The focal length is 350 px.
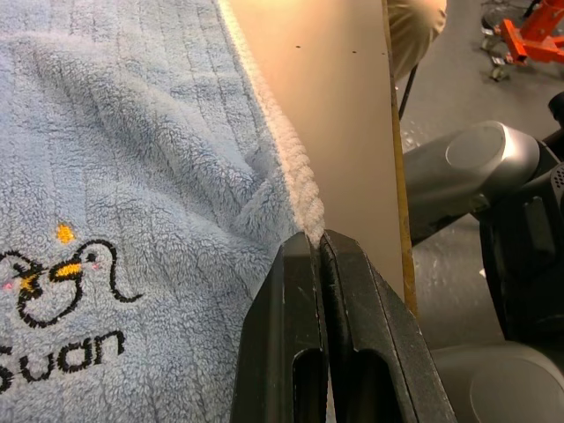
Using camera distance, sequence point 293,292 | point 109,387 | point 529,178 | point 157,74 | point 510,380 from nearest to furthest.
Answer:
point 293,292
point 109,387
point 157,74
point 510,380
point 529,178

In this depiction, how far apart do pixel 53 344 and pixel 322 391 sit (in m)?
0.080

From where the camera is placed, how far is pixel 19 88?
141 mm

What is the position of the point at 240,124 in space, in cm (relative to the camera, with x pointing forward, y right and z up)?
(15.8, -1.9, 4.0)

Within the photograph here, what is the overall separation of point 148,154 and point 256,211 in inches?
1.98

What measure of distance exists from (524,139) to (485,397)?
23.9cm

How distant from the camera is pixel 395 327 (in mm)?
65

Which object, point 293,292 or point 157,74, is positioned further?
point 157,74

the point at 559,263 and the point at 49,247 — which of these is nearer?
the point at 49,247

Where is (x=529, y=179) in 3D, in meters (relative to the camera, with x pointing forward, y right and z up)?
(0.323, 0.234, 0.032)

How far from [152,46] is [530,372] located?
1.018 feet

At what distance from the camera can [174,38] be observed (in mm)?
200

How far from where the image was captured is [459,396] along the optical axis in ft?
0.809

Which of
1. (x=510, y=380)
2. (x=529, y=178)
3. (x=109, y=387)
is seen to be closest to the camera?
(x=109, y=387)

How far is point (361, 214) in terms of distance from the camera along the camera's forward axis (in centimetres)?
14.0

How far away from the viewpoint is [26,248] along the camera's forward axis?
110 millimetres

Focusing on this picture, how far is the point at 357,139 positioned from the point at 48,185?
0.436 feet

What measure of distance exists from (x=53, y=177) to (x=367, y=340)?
0.121 m

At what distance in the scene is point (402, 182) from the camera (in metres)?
0.161

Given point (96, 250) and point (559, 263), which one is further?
point (559, 263)

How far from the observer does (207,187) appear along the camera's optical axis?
126 millimetres

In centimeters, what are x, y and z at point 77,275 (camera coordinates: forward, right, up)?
(10.8, -6.5, -2.0)

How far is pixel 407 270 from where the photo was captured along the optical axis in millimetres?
135
